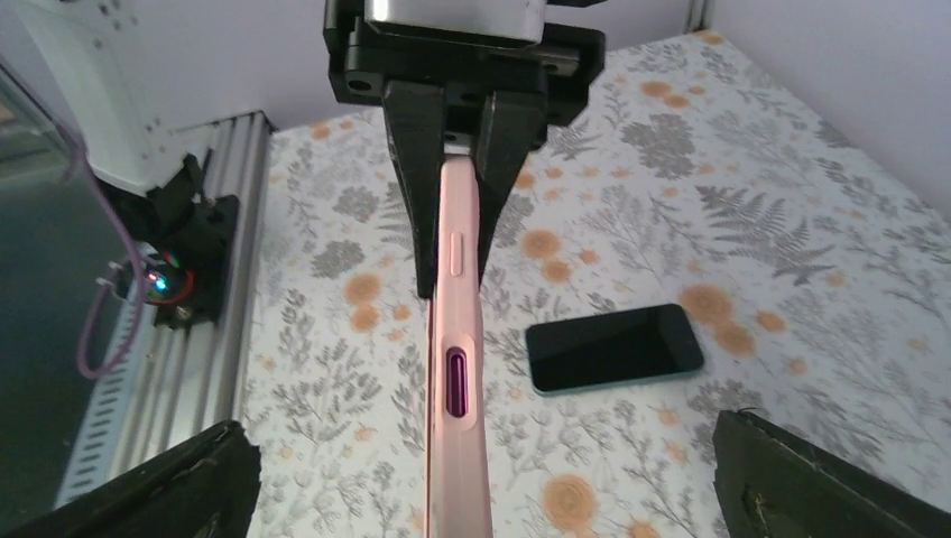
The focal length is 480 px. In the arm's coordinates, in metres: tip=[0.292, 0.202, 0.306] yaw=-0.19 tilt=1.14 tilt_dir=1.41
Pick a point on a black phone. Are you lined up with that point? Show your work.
Black phone: at (625, 346)
Spot straight below the gripper: (493, 473)
Gap right in the picture ≈ 0.099 m
Gap up in the picture ≈ 0.187 m
Picture right, in the arm's axes = (cos(yaw), sin(yaw)) = (cos(-0.19), sin(-0.19)) = (0.982, -0.189)
Picture up, in the arm's axes = (-sin(yaw), cos(yaw)) = (0.189, 0.982)
Move = gap right * picture right + gap up * picture up = 0.099 * (0.982, -0.189) + 0.187 * (0.189, 0.982) = (0.133, 0.165) m
New position = tip + move = (0.292, 0.202) + (0.133, 0.165) = (0.425, 0.367) m
Length of the move = sqrt(0.133^2 + 0.165^2) = 0.212 m
Lined up (within 0.02 m)? 0.212 >= 0.02, so no
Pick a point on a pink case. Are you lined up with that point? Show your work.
Pink case: at (456, 467)
Spot straight below the gripper: (493, 473)
Gap right in the picture ≈ -0.007 m
Gap up in the picture ≈ 0.001 m
Picture right, in the arm's axes = (cos(yaw), sin(yaw)) = (cos(-0.19), sin(-0.19)) = (0.982, -0.189)
Picture up, in the arm's axes = (-sin(yaw), cos(yaw)) = (0.189, 0.982)
Move = gap right * picture right + gap up * picture up = -0.007 * (0.982, -0.189) + 0.001 * (0.189, 0.982) = (-0.007, 0.002) m
New position = tip + move = (0.292, 0.202) + (-0.007, 0.002) = (0.285, 0.204) m
Length of the move = sqrt((-0.007)^2 + 0.002^2) = 0.007 m
Lined up (within 0.02 m)? 0.007 < 0.02, so yes
